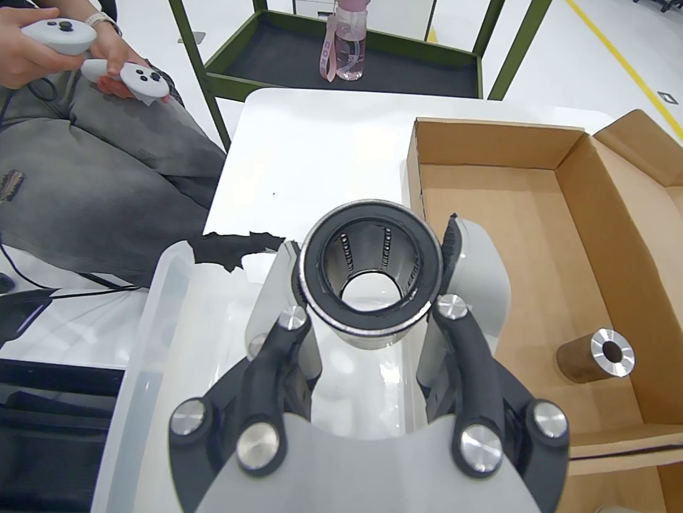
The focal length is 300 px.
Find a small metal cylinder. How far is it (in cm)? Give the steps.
Position in the image: (599, 355)
Edges: (557, 360), (632, 349)
Size in the image = √((632 - 557)² + (360 - 349)²) = 76 px
Actual size ≈ 6.2 cm
Distance from the camera = focal length · actual size / size in the image = 300 · 6.2 / 76 = 24.5 cm
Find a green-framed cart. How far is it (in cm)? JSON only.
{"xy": [275, 49], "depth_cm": 81.1}
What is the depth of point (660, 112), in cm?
161.9
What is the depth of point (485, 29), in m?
0.772
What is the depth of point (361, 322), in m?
0.100
